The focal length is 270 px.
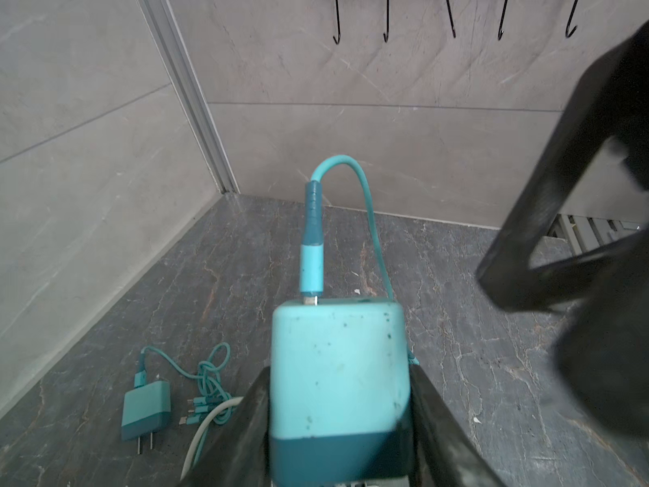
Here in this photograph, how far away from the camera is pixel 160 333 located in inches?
16.90

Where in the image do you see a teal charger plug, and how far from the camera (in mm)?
[333, 337], 81 mm

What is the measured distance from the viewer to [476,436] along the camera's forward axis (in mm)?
285

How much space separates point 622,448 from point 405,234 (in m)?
0.345

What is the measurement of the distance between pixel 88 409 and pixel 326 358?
441 mm

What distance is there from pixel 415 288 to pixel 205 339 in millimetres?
316

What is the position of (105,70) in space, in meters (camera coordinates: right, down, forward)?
(-0.341, -0.253, 0.440)

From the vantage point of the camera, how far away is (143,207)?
53.4 centimetres

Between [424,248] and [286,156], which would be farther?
[286,156]

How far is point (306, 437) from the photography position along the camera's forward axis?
3.07 inches

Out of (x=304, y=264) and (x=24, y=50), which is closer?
(x=304, y=264)

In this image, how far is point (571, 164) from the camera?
2.86 inches

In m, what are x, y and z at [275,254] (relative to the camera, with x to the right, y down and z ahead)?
(-0.087, 0.018, 0.509)

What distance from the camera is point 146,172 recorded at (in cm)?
53.0

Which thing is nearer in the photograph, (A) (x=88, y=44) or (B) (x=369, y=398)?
(B) (x=369, y=398)

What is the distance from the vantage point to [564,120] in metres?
0.079

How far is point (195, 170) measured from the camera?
628mm

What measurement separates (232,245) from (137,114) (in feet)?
0.878
